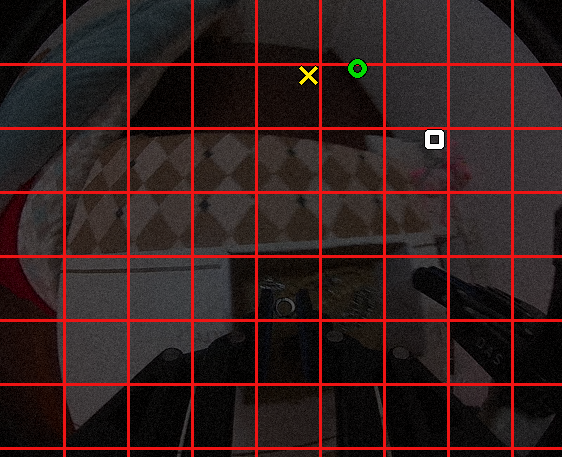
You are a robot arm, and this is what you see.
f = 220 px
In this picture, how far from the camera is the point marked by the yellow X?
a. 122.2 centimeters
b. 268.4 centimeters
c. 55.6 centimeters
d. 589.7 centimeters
a
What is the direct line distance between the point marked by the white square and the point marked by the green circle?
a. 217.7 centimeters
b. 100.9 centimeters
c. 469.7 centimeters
b
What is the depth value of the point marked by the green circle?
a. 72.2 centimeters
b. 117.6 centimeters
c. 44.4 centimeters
b
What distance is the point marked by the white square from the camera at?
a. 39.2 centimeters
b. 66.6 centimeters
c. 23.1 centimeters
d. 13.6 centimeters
b
